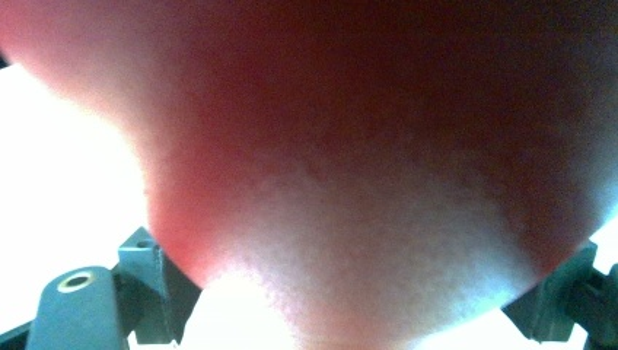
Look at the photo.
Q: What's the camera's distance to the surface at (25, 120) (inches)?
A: 10.6
